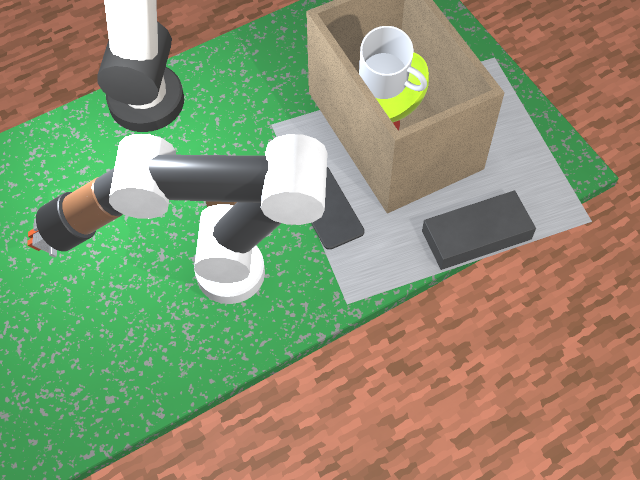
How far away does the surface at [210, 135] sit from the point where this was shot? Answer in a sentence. It's about 1.70 metres away.
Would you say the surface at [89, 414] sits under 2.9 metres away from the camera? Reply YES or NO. YES
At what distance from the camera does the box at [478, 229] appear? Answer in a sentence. It's roughly 1.55 metres from the lens.
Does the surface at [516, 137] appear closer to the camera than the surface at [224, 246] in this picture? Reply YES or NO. NO
